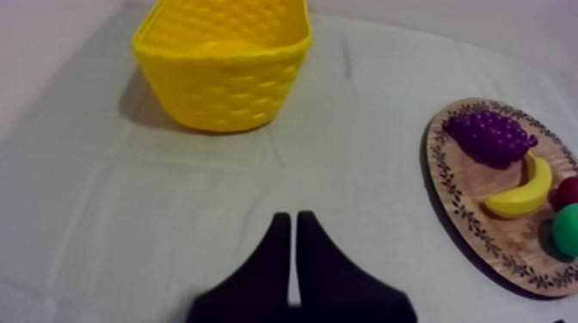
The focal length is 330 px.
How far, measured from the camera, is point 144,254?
0.28 meters

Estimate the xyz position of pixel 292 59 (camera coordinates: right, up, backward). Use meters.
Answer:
(0.004, 0.103, -0.317)

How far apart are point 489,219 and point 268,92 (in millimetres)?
289

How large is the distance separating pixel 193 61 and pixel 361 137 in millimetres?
222

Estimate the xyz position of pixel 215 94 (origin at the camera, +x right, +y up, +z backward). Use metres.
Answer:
(-0.075, 0.070, -0.328)

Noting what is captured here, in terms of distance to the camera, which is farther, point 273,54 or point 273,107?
point 273,107

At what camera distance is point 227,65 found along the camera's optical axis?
0.974 ft

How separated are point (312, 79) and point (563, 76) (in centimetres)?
71.0

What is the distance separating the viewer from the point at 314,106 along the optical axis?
0.44m

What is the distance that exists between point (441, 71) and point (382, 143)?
0.25 meters

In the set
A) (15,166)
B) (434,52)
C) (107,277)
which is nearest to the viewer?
(107,277)

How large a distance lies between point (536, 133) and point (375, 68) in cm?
30.0

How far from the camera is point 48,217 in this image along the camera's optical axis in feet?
0.95

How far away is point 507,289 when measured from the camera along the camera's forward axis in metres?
0.28

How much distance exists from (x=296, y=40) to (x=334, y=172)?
16.2cm

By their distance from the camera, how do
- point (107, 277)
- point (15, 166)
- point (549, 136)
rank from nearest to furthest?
point (107, 277), point (15, 166), point (549, 136)

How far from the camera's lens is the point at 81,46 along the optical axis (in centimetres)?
49.9

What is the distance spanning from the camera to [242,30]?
19.48 inches

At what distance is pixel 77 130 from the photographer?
0.38 m

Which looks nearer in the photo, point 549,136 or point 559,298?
point 559,298

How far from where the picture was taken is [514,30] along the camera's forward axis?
588 millimetres

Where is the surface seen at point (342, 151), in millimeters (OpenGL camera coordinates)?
(63, 14, -388)

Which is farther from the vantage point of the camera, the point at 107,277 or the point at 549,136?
the point at 549,136
